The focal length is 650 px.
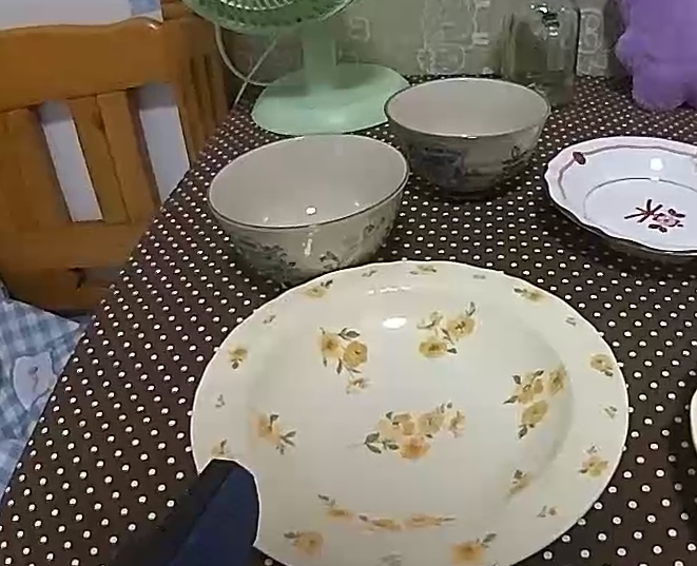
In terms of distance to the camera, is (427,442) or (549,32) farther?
(549,32)

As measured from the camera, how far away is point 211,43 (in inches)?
28.31

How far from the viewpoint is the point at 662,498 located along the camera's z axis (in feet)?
0.865

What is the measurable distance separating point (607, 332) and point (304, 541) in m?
0.221

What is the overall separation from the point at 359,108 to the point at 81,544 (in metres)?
0.485

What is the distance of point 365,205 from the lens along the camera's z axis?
43.1 centimetres

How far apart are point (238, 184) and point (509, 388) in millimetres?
222

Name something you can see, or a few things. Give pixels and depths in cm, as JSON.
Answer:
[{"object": "deep floral plate", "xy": [409, 418], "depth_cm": 32.2}]

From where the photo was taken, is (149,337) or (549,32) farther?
(549,32)

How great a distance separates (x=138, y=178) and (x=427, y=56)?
0.416 metres

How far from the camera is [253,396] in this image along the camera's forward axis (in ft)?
1.041

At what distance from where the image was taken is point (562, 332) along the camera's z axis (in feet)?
1.047

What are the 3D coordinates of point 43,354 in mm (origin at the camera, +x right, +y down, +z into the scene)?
(-432, 96, 834)

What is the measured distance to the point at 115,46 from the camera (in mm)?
734

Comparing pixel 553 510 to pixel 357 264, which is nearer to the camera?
pixel 553 510

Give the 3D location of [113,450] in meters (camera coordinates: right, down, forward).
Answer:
(-0.132, 0.089, 0.332)

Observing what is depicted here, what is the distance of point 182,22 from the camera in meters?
0.707

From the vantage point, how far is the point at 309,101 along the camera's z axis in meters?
0.653
